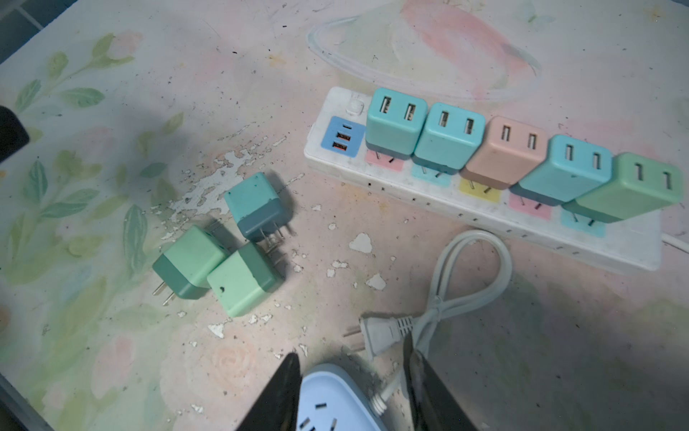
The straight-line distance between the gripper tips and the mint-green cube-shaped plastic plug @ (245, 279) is 0.131 m.
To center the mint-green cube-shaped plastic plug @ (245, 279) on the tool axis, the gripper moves 0.082 m to the left and 0.036 m down.
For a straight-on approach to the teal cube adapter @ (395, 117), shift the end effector 0.035 m to the right and 0.074 m up.
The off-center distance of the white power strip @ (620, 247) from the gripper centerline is 0.217 m to the right.
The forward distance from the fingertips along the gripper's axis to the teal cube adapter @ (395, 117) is 0.125 m.
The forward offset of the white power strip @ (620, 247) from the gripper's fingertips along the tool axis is 0.101 m.
